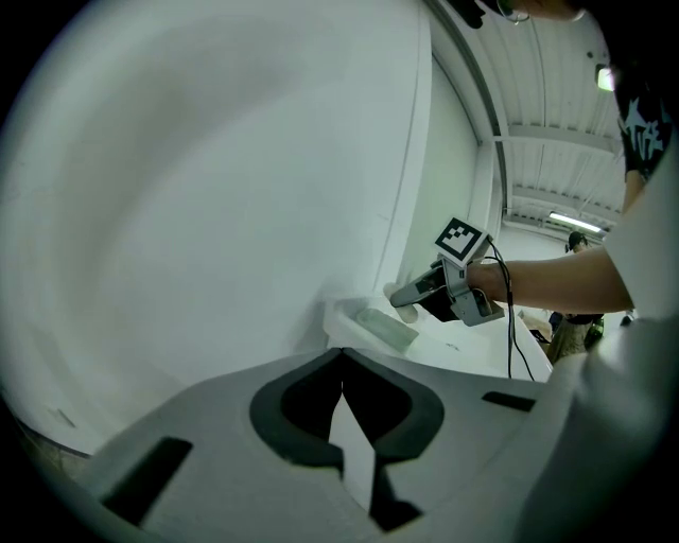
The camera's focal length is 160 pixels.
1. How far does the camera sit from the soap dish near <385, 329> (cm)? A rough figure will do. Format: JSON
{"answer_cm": 30}
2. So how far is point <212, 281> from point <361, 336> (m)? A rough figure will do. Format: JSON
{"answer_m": 0.25}
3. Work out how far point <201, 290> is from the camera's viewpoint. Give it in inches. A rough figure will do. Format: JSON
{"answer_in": 8}
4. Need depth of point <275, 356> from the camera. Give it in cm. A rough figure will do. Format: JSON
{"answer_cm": 30}
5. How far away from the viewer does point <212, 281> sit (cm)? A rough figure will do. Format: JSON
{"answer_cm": 20}
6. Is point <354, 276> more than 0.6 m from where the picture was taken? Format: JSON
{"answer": false}
